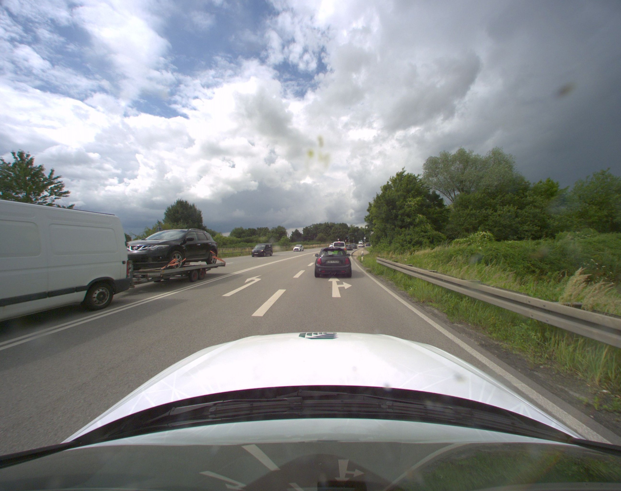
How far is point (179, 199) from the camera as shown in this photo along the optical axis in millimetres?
55843

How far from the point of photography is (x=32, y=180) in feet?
61.5

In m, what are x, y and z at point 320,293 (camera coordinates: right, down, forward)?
(0.18, 1.54, 7.40)

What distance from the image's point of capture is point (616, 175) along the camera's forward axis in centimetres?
2530

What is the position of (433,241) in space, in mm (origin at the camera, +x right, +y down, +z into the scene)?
(12936, -287, 25337)

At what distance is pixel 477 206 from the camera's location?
2547cm

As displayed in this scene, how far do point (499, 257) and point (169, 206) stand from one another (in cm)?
6070

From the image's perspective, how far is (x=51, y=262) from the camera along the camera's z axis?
15.3 ft

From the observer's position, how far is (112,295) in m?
6.05

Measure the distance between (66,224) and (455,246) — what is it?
58.9 ft

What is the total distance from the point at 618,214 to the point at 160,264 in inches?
1553

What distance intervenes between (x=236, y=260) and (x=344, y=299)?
20.5m

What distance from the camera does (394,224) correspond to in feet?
90.0

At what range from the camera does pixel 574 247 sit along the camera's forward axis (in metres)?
13.8

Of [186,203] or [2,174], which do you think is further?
[186,203]

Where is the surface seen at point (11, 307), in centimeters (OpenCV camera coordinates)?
(-529, 109, 404)

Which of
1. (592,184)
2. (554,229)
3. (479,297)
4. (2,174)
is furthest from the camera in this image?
(592,184)

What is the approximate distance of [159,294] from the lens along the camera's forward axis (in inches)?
293

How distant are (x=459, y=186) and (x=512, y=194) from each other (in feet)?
21.3

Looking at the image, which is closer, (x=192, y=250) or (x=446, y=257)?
(x=192, y=250)

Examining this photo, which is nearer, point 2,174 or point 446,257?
point 446,257

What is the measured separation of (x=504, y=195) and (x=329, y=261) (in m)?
26.3

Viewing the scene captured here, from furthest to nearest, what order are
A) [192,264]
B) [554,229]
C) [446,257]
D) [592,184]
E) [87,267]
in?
[592,184]
[554,229]
[446,257]
[192,264]
[87,267]
